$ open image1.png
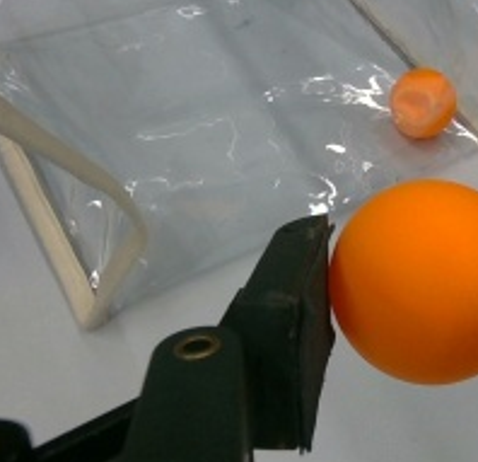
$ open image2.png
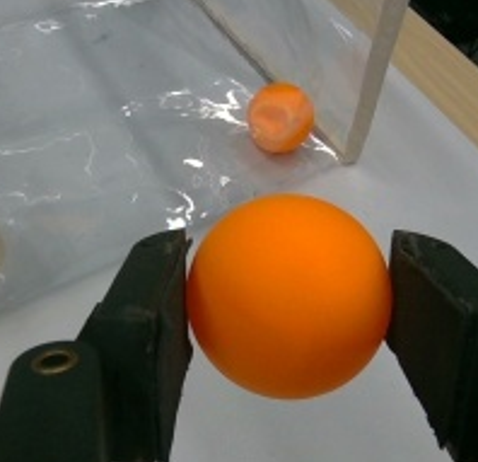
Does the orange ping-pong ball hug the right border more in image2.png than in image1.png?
no

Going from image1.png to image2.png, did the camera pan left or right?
right

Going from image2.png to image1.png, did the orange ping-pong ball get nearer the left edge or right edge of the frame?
right edge

